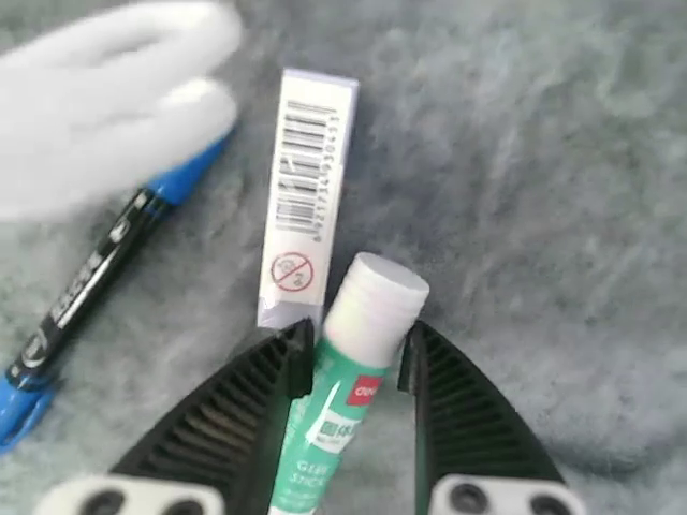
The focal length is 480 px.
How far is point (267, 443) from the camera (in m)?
0.10
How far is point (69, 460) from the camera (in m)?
0.17
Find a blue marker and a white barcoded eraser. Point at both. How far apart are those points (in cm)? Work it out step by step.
Blue marker: pixel (81, 291), depth ≈ 14.2 cm
White barcoded eraser: pixel (306, 204), depth ≈ 13.0 cm
Difference across the image ≈ 7.1 cm
Depth difference = 14.2 - 13.0 = 1.2 cm
Straight-line distance = √(difference across the image² + depth difference²) = √(7.1² + 1.2²) = 7.2 cm
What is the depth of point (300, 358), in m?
0.12
